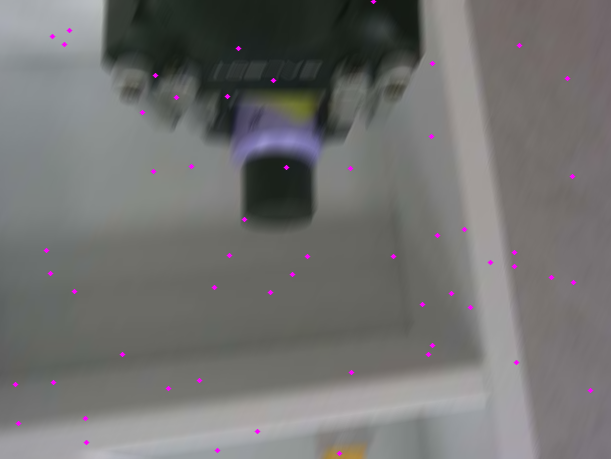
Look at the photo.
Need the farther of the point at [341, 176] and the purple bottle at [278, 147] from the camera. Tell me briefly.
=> It's the point at [341, 176].
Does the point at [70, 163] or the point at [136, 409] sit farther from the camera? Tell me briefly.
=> The point at [70, 163], by depth.
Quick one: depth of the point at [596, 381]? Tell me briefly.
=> Estimated at 0.295 metres.
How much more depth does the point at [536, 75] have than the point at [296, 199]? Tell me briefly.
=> The point at [536, 75] is farther by 0.117 metres.
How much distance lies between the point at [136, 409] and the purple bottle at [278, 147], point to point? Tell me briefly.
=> About 0.133 metres.
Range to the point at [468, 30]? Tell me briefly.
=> Its depth is about 0.188 metres.
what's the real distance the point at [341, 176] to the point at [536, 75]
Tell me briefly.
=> I get 0.180 metres.
